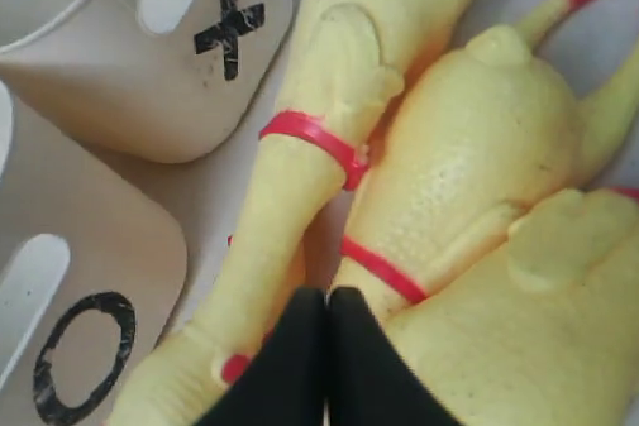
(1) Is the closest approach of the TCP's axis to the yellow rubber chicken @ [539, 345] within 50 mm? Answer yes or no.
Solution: no
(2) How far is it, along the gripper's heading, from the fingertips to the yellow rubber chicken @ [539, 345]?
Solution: 6.5 cm forward.
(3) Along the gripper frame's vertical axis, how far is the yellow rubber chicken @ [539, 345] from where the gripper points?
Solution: 5.1 cm down.
